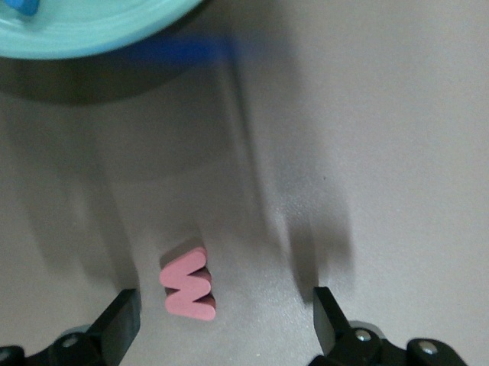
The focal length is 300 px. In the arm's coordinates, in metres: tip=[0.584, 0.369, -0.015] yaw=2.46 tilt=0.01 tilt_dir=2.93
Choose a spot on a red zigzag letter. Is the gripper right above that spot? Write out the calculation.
Red zigzag letter: at (180, 276)
Where the gripper would land: (226, 291)
Gap right in the picture: about -0.022 m
Gap up in the picture: about 0.017 m
Picture right, in the arm's axes = (cos(yaw), sin(yaw)) = (cos(2.46), sin(2.46)) = (-0.777, 0.630)
Picture up, in the arm's axes = (-sin(yaw), cos(yaw)) = (-0.630, -0.777)
Move = gap right * picture right + gap up * picture up = -0.022 * (-0.777, 0.630) + 0.017 * (-0.630, -0.777) = (0.006, -0.027) m
Goal = tip + move = (0.584, 0.369) + (0.006, -0.027) = (0.590, 0.342) m
Distance to move = sqrt(0.006^2 + (-0.027)^2) = 0.028 m
Lined up (within 0.02 m)? 0.028 >= 0.02, so no
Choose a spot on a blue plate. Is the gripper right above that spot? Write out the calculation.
Blue plate: at (66, 28)
Where the gripper would land: (226, 291)
Gap right in the picture: about -0.069 m
Gap up in the picture: about 0.133 m
Picture right, in the arm's axes = (cos(yaw), sin(yaw)) = (cos(2.46), sin(2.46)) = (-0.777, 0.630)
Picture up, in the arm's axes = (-sin(yaw), cos(yaw)) = (-0.630, -0.777)
Move = gap right * picture right + gap up * picture up = -0.069 * (-0.777, 0.630) + 0.133 * (-0.630, -0.777) = (-0.030, -0.147) m
Goal = tip + move = (0.584, 0.369) + (-0.030, -0.147) = (0.554, 0.222) m
Distance to move = sqrt((-0.030)^2 + (-0.147)^2) = 0.150 m
Lined up (within 0.02 m)? 0.150 >= 0.02, so no
